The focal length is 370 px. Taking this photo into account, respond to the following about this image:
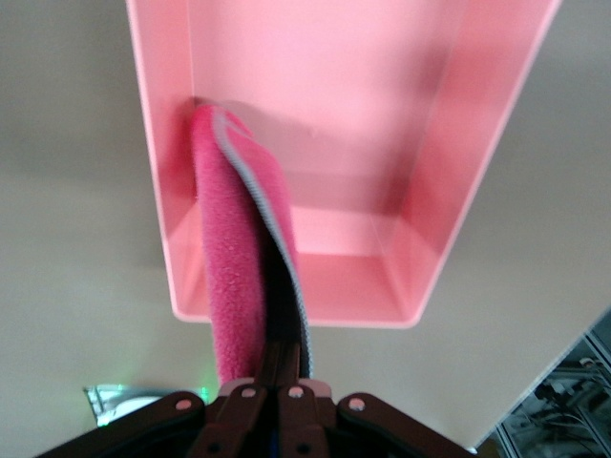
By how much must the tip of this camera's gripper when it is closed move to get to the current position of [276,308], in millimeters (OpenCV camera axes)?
(-4, -23, 8)

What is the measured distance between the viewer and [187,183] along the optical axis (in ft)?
1.107

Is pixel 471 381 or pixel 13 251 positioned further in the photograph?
pixel 471 381

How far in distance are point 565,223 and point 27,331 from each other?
2.307 ft

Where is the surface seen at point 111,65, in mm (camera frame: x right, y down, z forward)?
(-165, -138, 306)

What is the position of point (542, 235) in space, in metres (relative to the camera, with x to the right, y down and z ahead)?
(0.284, 0.006, 0.444)

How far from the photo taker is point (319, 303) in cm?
38.2

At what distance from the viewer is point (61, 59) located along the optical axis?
0.302m

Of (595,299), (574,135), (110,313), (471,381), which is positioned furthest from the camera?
(471,381)

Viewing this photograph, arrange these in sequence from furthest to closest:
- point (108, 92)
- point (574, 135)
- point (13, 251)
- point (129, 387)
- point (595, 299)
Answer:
point (129, 387) → point (595, 299) → point (13, 251) → point (574, 135) → point (108, 92)

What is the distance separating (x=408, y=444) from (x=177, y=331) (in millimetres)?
475

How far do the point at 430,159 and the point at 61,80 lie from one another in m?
0.333

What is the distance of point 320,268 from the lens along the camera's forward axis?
0.422 m

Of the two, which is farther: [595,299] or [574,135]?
[595,299]

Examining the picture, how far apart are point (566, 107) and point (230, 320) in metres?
0.373

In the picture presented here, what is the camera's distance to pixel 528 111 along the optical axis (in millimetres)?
351

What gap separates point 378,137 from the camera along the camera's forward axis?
14.08 inches

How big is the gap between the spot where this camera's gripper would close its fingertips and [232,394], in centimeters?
4.9

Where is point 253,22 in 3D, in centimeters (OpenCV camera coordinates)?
(-4.3, -16.6, 29.3)

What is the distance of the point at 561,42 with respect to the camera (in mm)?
315

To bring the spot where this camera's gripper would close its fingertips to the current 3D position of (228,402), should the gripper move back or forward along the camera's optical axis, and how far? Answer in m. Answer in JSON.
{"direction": "back", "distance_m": 0.051}

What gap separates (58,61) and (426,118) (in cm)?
32.3

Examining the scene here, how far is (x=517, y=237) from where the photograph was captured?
0.443 meters

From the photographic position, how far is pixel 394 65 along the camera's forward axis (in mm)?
319

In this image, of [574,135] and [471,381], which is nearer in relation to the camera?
[574,135]

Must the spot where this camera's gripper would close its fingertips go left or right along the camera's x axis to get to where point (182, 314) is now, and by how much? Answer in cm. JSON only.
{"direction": "left", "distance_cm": 10.8}

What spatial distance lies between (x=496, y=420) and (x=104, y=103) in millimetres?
846
